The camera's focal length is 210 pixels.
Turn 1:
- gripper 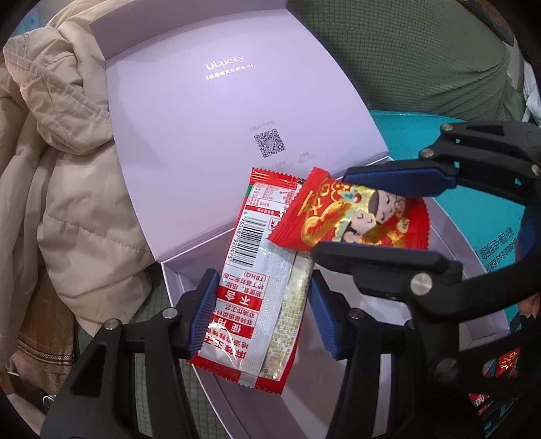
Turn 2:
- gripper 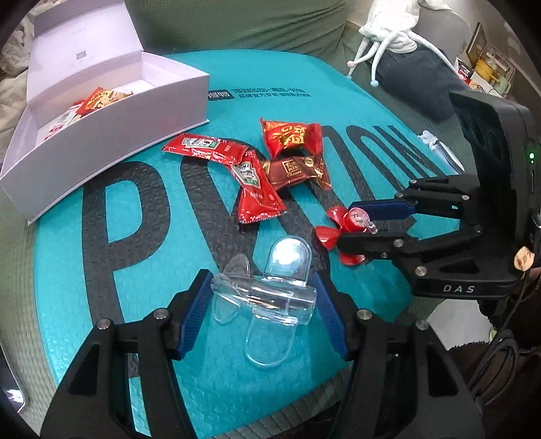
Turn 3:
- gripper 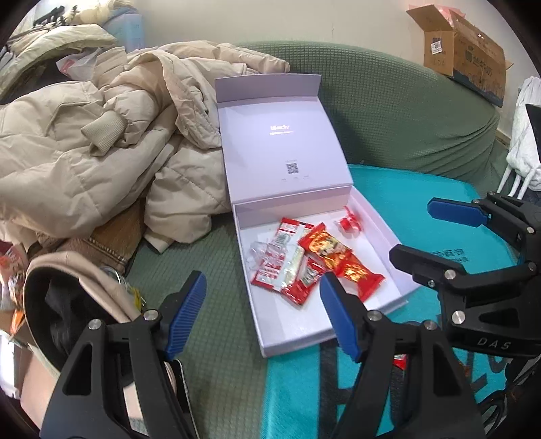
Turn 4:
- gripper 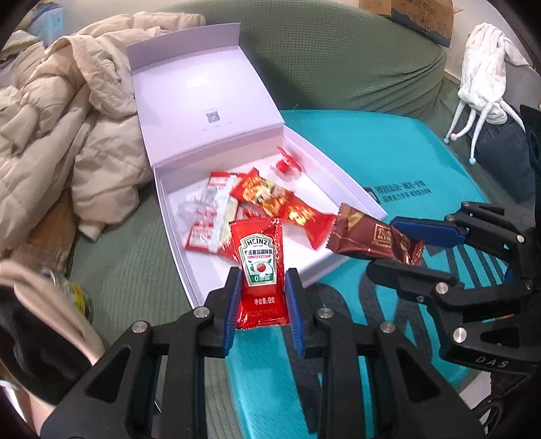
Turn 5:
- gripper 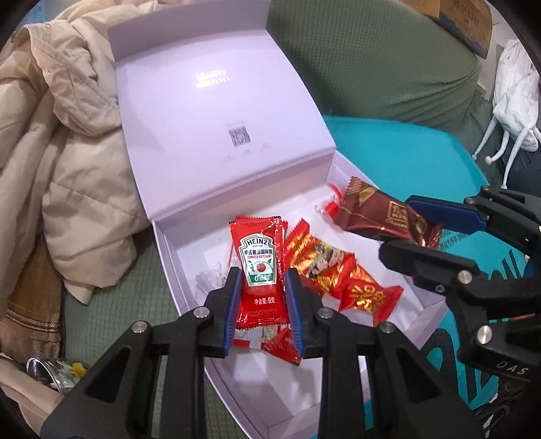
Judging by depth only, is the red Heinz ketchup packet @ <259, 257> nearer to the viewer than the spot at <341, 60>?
Yes.
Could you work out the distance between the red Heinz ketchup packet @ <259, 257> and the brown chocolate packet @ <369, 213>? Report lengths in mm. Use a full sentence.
The estimated distance from the brown chocolate packet @ <369, 213> to the red Heinz ketchup packet @ <259, 257> is 79 mm.
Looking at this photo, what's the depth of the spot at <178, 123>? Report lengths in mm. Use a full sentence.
Along the camera's viewing axis, the spot at <178, 123> is 179 mm out.
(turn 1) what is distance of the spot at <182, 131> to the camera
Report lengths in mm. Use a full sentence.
The picture puts the spot at <182, 131> at a depth of 136 mm.
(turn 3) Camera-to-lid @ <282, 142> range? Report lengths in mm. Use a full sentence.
Looking through the camera, the lid @ <282, 142> is about 357 mm away.
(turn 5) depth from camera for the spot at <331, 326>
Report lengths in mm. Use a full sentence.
The z-distance from the camera to the spot at <331, 326> is 67 mm.
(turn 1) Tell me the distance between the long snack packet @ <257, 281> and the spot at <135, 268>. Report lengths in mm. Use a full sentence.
A string stretched from the long snack packet @ <257, 281> to the spot at <135, 268> would measure 119 mm.
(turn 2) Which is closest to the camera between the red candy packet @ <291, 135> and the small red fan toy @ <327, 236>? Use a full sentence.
Between the red candy packet @ <291, 135> and the small red fan toy @ <327, 236>, the one closer to the camera is the small red fan toy.
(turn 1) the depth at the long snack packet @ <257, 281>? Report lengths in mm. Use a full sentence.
The long snack packet @ <257, 281> is at a depth of 111 mm.
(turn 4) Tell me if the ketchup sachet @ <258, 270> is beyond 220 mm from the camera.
No.
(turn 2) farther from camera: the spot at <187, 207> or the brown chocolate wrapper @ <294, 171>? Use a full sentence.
Of the spot at <187, 207> and the brown chocolate wrapper @ <294, 171>, the camera is farther from the brown chocolate wrapper @ <294, 171>.
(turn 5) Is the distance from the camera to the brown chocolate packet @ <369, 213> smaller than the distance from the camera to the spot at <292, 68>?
Yes.
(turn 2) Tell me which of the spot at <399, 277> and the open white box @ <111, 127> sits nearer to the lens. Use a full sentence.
Of the spot at <399, 277> and the open white box @ <111, 127>, the lower depth value goes to the open white box @ <111, 127>.
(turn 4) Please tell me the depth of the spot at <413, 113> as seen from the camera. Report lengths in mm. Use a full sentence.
The spot at <413, 113> has a depth from the camera of 509 mm.
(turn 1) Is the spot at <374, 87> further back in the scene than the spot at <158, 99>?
Yes.
